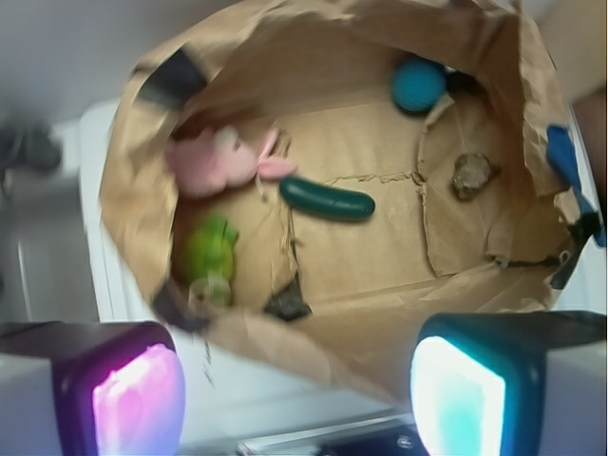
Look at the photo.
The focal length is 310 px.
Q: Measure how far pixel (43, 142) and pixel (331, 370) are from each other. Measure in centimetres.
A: Around 29.9 cm, point to point.
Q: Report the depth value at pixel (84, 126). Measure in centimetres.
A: Close to 27.0 cm.
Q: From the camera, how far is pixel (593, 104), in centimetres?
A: Roughly 24.5 cm from the viewpoint.
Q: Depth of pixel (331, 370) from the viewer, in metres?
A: That's 0.130 m.
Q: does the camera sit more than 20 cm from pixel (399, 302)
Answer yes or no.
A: yes
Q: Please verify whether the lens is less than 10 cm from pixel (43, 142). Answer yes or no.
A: no
